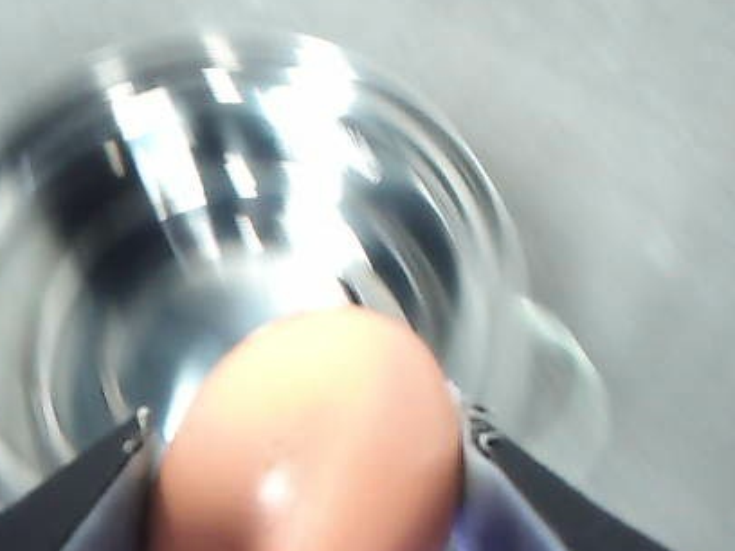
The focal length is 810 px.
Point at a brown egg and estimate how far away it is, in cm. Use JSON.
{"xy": [308, 488], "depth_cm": 9.9}
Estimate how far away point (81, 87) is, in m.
0.35
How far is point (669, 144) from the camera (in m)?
0.49
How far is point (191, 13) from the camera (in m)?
0.54
